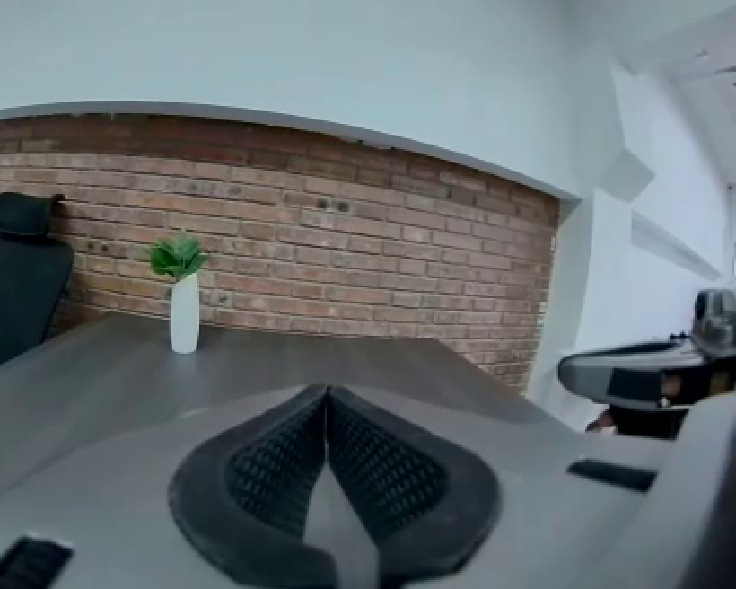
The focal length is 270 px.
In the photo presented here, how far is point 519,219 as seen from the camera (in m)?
1.124

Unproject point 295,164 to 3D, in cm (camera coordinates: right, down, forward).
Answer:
(-22.9, -42.1, 78.9)

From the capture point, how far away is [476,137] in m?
0.829

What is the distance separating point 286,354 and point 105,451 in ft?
1.627

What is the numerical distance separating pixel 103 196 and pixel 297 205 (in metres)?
0.679

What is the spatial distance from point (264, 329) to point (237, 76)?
80.1 cm

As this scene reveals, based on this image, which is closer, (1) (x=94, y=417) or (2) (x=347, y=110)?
(1) (x=94, y=417)

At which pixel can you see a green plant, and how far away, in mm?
(180, 298), 558 mm

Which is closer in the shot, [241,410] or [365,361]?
[241,410]

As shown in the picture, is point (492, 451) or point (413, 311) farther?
point (413, 311)

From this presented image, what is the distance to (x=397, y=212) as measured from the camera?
935 mm

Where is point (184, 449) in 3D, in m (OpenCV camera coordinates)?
(-0.261, 0.244, 0.329)

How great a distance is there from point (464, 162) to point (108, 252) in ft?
4.217

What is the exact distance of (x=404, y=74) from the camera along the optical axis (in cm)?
70.5

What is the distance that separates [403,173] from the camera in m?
0.911

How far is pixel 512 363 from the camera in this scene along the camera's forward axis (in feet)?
4.159

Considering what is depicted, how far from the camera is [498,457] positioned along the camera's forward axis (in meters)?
0.452

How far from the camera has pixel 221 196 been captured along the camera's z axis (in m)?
0.738
